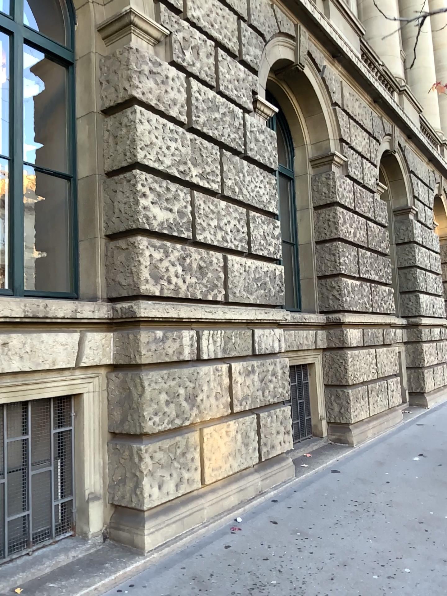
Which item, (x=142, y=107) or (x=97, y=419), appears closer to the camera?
(x=97, y=419)

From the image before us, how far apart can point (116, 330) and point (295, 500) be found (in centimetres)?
231

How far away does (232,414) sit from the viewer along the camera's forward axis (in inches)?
177

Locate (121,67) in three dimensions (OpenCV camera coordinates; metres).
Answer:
(-0.80, -1.77, 3.90)

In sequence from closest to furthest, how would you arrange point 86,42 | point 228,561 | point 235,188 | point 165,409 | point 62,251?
point 228,561
point 165,409
point 86,42
point 62,251
point 235,188

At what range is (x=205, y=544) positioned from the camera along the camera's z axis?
366 centimetres

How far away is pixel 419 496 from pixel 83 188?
4.04 meters

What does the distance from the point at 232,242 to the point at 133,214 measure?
4.08 feet

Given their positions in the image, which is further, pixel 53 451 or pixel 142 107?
pixel 142 107

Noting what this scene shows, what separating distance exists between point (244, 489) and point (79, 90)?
372 cm

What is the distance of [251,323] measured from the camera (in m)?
4.88

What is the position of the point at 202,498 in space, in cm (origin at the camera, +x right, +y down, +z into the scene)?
(-16, 168, 402)

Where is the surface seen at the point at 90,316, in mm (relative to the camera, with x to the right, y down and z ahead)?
(-944, 180, 3541)

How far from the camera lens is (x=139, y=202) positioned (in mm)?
3807

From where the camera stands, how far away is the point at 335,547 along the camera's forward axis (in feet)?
11.8

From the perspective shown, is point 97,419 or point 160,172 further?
point 160,172

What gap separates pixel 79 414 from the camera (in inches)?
141

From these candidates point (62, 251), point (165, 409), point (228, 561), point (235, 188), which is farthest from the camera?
point (235, 188)

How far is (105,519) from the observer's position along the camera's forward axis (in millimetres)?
3645

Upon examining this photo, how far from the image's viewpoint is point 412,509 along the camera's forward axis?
4.24m

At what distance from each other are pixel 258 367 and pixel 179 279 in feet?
4.63

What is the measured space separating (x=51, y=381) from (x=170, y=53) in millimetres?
2873

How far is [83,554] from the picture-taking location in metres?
3.37
